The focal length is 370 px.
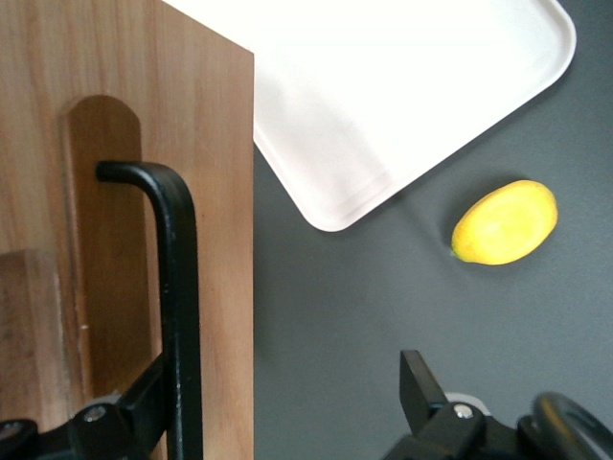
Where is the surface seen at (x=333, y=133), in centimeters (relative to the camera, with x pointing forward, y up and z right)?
(36.6, 9.6, 2.3)

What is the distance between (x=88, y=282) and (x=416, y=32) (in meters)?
0.324

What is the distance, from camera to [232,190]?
201 mm

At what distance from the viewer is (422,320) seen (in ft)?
1.195

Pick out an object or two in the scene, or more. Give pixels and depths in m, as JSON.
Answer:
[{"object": "handle", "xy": [177, 287], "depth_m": 0.116}]

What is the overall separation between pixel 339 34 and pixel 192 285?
31.3 centimetres

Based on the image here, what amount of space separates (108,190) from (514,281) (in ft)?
1.071

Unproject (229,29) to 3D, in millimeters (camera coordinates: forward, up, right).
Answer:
(392, 215, -87)

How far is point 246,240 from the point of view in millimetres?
216

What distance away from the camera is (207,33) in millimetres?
177

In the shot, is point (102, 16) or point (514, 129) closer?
point (102, 16)

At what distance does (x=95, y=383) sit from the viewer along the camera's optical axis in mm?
129

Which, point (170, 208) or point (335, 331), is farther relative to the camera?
point (335, 331)

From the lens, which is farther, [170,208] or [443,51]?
[443,51]

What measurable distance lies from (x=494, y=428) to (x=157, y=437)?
0.331 feet

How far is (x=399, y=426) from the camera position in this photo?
392mm

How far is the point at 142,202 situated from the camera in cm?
14.6

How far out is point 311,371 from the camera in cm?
42.3
